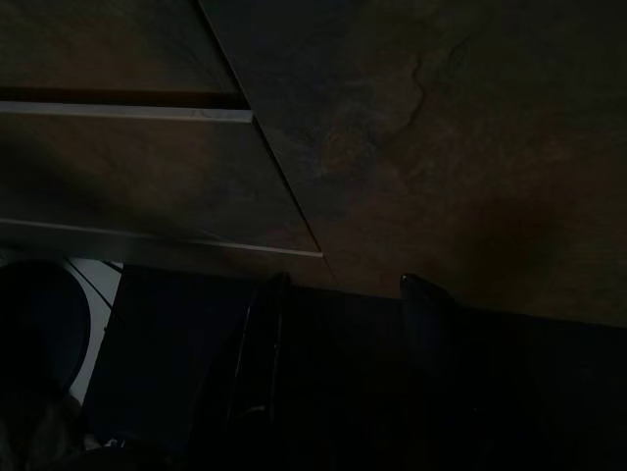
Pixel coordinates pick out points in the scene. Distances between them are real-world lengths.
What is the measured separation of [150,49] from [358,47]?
0.246ft

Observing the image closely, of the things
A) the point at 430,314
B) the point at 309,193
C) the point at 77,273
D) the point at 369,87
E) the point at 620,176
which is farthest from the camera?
the point at 77,273

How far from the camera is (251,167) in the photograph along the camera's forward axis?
0.749 ft

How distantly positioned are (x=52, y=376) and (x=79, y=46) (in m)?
0.803

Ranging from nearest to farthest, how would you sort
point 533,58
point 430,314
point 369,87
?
point 430,314 → point 533,58 → point 369,87

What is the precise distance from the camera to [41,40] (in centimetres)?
14.6

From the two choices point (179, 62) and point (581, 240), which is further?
point (581, 240)

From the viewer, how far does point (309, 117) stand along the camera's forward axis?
0.549 ft

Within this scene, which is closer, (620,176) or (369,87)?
(369,87)

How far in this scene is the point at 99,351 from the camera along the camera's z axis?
767mm

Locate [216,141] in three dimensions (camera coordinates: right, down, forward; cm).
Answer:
(-4.9, -4.5, 20.3)

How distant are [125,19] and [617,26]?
14.4 centimetres

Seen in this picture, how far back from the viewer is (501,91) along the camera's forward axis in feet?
0.440

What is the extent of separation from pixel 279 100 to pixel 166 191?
0.167 m

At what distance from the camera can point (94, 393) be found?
0.742 m

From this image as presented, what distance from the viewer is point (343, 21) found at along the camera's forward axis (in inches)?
4.52

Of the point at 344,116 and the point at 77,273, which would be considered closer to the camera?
the point at 344,116

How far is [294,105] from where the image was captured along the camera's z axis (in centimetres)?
16.0

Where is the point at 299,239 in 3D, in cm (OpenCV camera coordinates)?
(-1.2, 0.9, 37.2)

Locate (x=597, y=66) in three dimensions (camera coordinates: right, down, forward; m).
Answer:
(0.086, -0.049, 0.118)

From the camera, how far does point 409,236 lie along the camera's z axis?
12.22 inches

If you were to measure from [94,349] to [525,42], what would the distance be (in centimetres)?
86.9

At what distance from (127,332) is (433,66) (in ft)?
2.608
